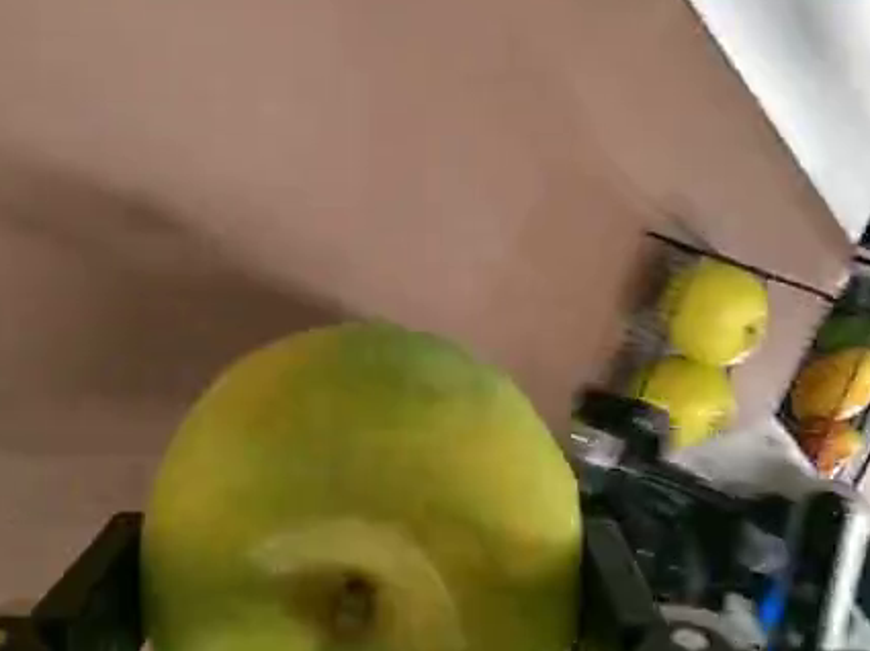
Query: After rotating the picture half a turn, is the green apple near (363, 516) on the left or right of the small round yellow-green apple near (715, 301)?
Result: right
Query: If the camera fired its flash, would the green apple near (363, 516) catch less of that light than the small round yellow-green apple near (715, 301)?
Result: no
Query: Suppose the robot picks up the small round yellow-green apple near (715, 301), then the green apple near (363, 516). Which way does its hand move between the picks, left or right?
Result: left
